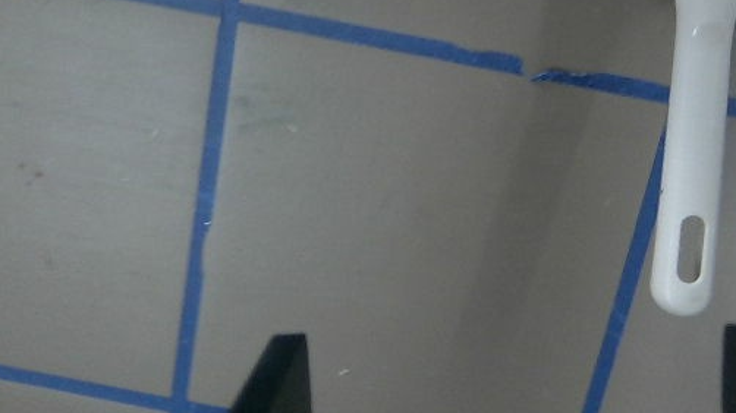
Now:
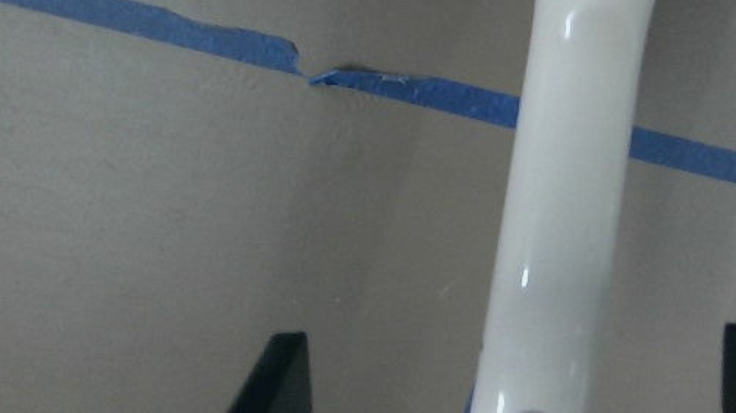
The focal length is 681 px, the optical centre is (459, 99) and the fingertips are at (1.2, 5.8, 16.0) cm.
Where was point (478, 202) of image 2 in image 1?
[626, 145]
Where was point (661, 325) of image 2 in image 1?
out of view
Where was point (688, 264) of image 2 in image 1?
out of view
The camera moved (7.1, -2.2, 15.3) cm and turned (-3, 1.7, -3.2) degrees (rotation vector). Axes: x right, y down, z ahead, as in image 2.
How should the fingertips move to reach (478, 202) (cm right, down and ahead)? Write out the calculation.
Same point in image 1: (626, 145)
Lens distortion: small
With the camera's turn undone = (626, 145) rotated by (3, -1.7, 3.2) degrees = (603, 118)
Disparity in x = 603 - 478 = 125 px
Pixels from centre = 603 - 459 = 144 px
Depth = (focal length * move right - pixels from centre * move ahead) / disparity = (681 * 7.1 - 144 * 15.3) / 125 = (4835.1 - 2203.2) / 125 = 2631.9 / 125 = 21.1 cm
Right of the camera = (x - centre x) * depth / focal length = (478 - 459) * 21.1 / 681 = 0.6 cm
Down from the camera = (y - centre y) * depth / focal length = (202 - 99) * 21.1 / 681 = 3.2 cm
From the fingertips = (right, down, depth) - fingertips = (0.6, 3.2, 21.1) - (1.2, 5.8, 16.0) = (-0.6, -2.6, 5.1) cm
Between the fingers? no
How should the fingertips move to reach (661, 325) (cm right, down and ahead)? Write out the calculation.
Same point in image 1: out of view, so can't triangulate
Depth by eye: about 22.0 cm
Right of the camera = (x - centre x) * depth / focal length = (661 - 459) * 22.0 / 681 = 6.5 cm
Down from the camera = (y - centre y) * depth / focal length = (325 - 99) * 22.0 / 681 = 7.3 cm
From the fingertips = (right, down, depth) - fingertips = (6.5, 7.3, 22.0) - (1.2, 5.8, 16.0) = (5.3, 1.5, 6.0) cm
Between the fingers? no
